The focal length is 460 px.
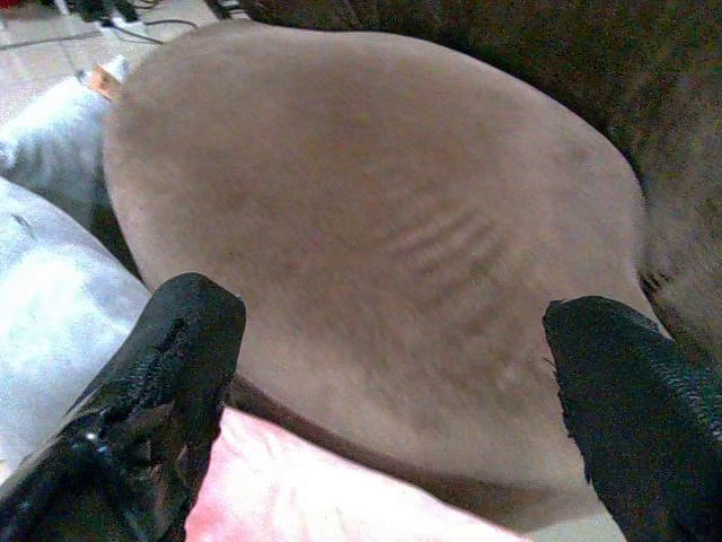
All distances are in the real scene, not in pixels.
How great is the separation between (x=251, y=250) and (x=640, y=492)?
0.997 ft

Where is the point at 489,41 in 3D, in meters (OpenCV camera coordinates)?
(0.171, -0.298, 0.604)

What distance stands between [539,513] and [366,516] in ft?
0.376

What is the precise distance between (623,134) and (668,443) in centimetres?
51.3

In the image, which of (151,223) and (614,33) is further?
(614,33)

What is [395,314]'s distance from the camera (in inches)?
12.29

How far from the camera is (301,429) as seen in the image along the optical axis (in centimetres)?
30.4

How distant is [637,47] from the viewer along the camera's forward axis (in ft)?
1.519

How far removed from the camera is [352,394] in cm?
29.2

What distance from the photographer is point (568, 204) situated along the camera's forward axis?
1.332 feet

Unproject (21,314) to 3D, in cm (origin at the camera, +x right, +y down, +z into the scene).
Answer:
(-24.1, 3.4, 32.8)

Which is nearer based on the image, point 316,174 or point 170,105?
point 316,174

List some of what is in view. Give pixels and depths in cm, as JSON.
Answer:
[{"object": "pink pillow", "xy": [305, 508], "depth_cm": 26.6}]

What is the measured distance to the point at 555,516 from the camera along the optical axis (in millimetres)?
293

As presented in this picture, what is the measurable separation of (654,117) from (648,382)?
0.462 m

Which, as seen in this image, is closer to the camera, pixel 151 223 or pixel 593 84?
pixel 151 223

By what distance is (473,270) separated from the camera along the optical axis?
335 mm

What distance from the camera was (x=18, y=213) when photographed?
15.24 inches
